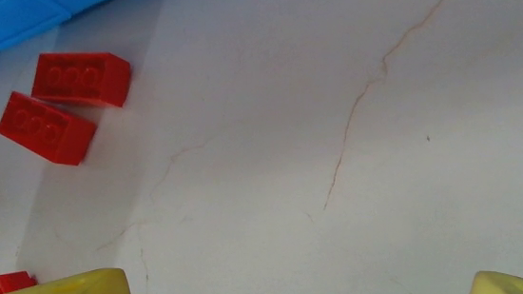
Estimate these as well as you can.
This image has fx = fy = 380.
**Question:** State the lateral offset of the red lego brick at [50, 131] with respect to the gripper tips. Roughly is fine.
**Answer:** Probably 17 centimeters to the left.

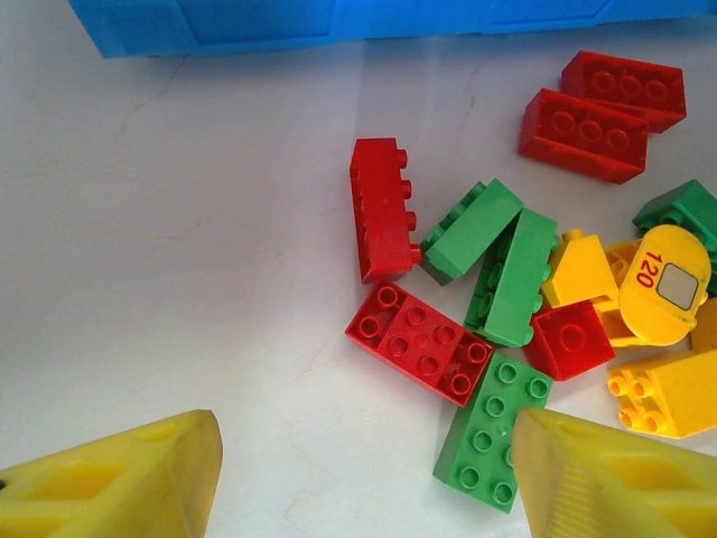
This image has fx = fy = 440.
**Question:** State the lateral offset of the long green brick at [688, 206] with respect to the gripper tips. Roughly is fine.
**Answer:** Probably 16 centimeters to the right.

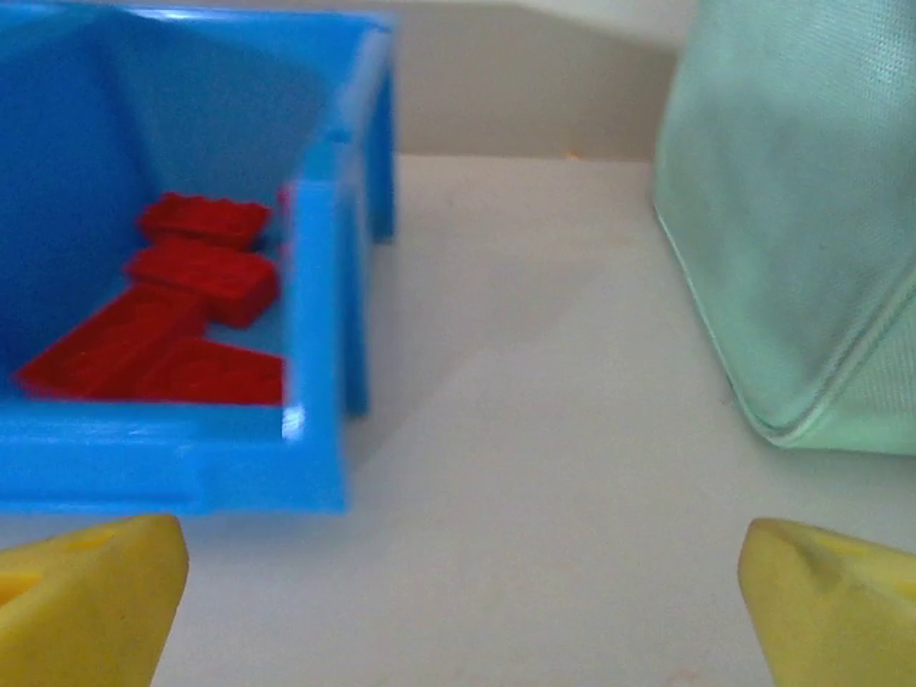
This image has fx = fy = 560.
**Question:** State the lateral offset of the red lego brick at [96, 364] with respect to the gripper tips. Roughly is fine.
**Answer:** Probably 14 centimeters to the left.

